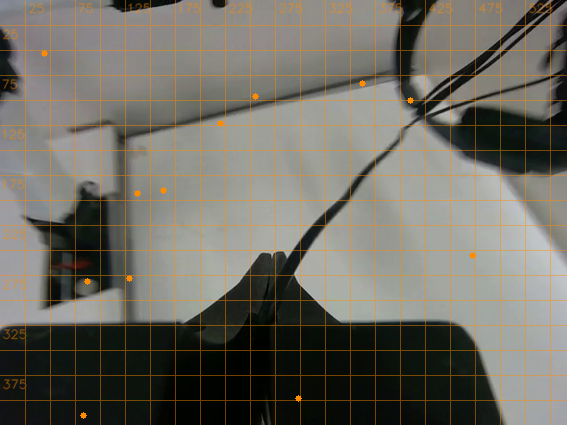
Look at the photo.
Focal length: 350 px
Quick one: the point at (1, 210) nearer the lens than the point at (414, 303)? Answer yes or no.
no
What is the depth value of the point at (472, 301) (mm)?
551
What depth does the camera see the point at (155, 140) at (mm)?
741
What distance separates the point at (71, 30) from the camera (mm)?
622
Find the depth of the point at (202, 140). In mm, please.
738
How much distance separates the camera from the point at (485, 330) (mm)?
527
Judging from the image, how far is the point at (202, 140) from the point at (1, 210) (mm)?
400
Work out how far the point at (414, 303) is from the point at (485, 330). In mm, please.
108
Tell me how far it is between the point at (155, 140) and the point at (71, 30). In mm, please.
236
